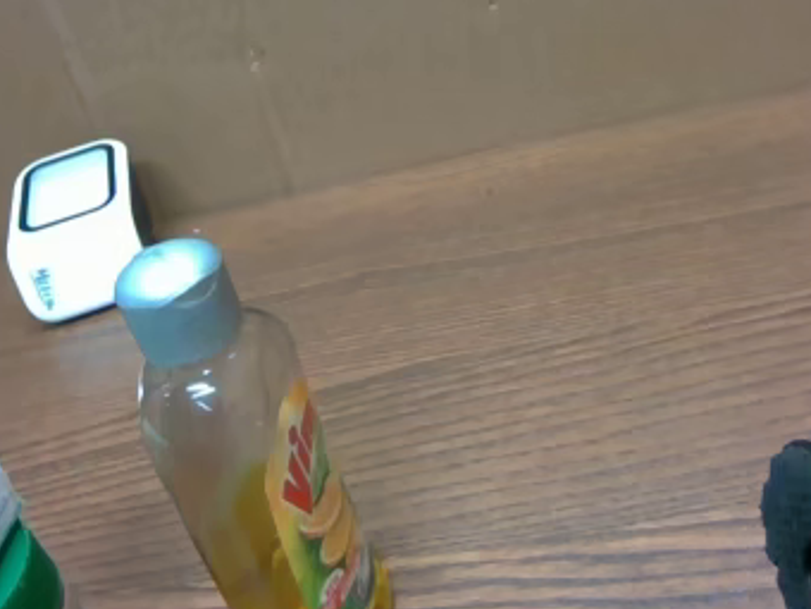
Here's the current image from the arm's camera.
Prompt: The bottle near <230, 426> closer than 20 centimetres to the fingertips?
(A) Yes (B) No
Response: A

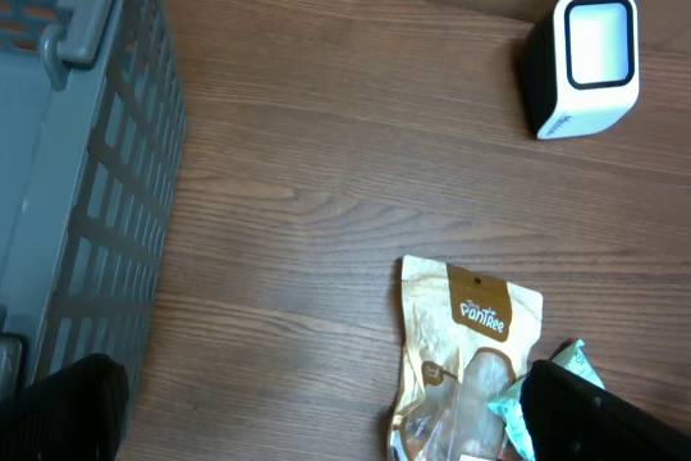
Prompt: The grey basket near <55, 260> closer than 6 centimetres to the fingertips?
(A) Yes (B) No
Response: B

